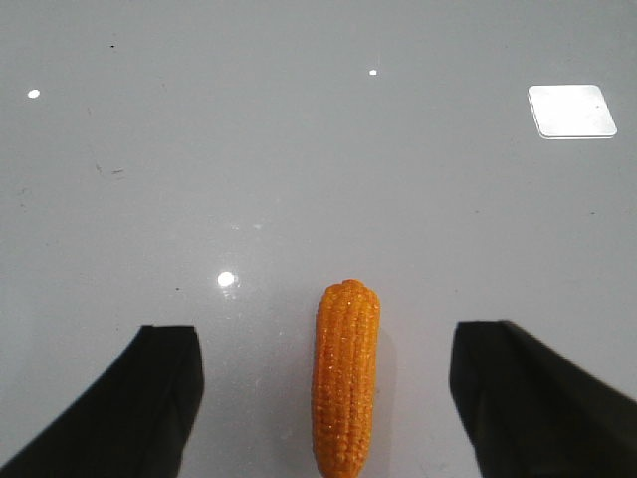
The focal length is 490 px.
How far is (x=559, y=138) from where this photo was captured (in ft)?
1.61

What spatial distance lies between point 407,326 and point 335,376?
87 mm

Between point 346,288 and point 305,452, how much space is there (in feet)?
0.38

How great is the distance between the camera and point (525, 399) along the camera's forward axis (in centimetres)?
8.7

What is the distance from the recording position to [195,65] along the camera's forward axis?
595 millimetres

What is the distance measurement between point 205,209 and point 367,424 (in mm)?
247

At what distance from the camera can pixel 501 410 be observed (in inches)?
3.43

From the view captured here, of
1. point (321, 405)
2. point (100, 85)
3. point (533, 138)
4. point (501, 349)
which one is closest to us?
point (501, 349)

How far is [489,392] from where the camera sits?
0.300 ft

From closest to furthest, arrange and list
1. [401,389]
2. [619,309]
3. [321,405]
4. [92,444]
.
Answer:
[92,444], [321,405], [401,389], [619,309]

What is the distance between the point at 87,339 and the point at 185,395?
334 millimetres

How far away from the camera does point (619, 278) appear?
0.40 metres

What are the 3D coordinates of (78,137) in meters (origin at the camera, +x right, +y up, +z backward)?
(-0.255, 0.096, -0.531)

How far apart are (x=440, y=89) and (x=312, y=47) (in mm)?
168

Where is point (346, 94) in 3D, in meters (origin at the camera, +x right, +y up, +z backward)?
(0.035, 0.149, -0.550)

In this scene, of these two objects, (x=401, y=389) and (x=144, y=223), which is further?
(x=144, y=223)

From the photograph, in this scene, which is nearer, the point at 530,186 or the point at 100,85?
the point at 530,186

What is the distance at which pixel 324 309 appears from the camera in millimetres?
352

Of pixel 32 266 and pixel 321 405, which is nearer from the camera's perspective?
pixel 321 405

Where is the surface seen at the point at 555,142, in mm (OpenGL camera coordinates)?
(237, 83, -488)

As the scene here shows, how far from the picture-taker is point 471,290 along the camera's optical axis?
15.70 inches

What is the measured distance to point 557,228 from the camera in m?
0.43

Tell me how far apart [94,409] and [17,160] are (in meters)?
0.52
